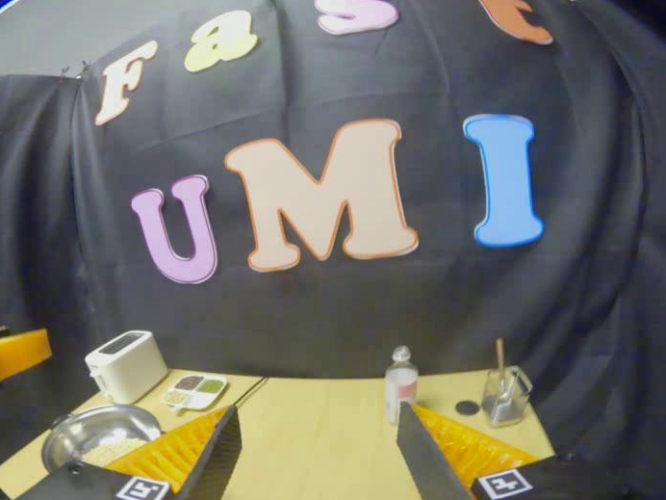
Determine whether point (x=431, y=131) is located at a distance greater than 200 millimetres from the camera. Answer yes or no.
yes

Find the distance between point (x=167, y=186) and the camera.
About 676 millimetres.

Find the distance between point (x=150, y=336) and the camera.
Around 776 millimetres.

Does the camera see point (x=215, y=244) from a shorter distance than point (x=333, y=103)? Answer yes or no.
no

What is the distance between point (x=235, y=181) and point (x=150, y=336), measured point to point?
Estimated: 584 millimetres.

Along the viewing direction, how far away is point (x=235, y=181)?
650 millimetres from the camera.

